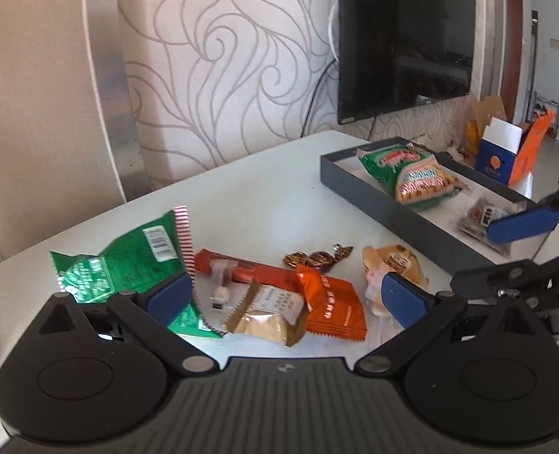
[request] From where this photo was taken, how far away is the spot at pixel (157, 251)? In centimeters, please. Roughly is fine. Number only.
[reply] 21
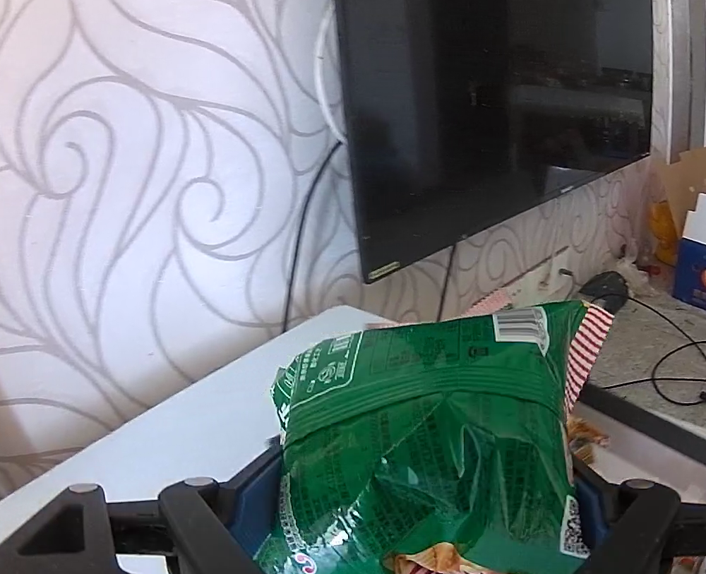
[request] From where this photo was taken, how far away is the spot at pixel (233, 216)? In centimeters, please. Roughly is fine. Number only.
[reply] 55
